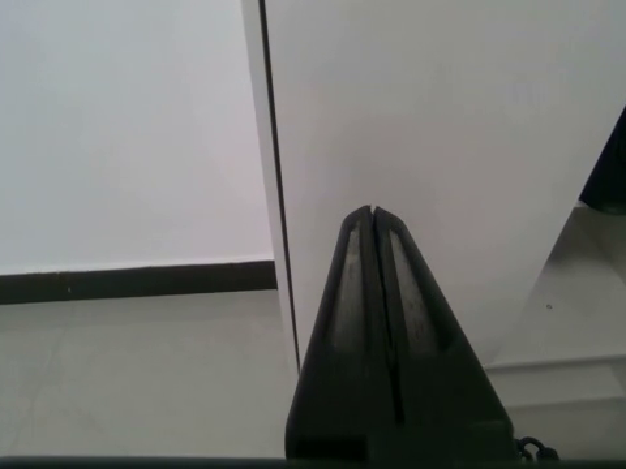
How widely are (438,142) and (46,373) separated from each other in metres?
0.700

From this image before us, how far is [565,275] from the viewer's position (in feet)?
1.997

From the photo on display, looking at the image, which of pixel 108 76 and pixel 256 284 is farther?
pixel 256 284

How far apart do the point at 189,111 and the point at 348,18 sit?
374 millimetres

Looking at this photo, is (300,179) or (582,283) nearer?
(300,179)

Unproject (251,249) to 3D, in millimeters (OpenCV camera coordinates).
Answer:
(-101, 25, 714)

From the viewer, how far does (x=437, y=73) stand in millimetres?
244

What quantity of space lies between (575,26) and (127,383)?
2.304 ft

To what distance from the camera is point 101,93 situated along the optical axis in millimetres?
530

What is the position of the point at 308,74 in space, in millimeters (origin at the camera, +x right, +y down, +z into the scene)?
(-2, -88, 238)

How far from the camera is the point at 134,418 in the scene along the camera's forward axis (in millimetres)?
630

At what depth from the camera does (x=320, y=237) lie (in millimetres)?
324

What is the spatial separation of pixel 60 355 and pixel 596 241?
2.868 ft

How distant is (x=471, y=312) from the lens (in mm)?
415

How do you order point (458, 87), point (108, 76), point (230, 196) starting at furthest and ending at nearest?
point (230, 196), point (108, 76), point (458, 87)

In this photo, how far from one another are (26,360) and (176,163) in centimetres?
41.4

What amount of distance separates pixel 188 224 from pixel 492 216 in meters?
0.480

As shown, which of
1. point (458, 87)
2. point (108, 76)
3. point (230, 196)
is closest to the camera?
point (458, 87)

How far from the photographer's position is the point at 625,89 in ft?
0.860

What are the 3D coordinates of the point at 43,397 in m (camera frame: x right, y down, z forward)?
(-0.402, 0.245, 0.657)

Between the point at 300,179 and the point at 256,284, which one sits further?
the point at 256,284

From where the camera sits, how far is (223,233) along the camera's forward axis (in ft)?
2.262

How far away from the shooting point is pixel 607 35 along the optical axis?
0.237 m
